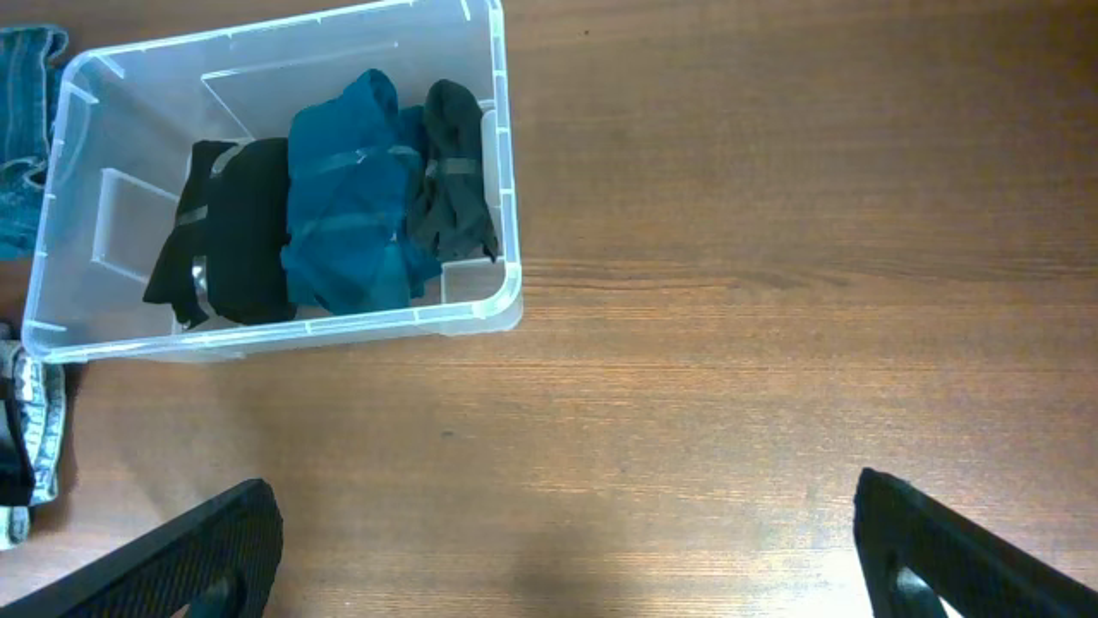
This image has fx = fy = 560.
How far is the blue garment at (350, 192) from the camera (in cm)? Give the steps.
Actual size ≈ 12.5 cm
Edges: (289, 199), (420, 185)
Apparent size = √((420 - 289)² + (199 - 185)²) = 132 px
Depth = focal length · actual size / apparent size = 560 · 12.5 / 132 = 53.0 cm
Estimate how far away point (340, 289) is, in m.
0.483
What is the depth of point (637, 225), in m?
0.530
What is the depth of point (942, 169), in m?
0.509
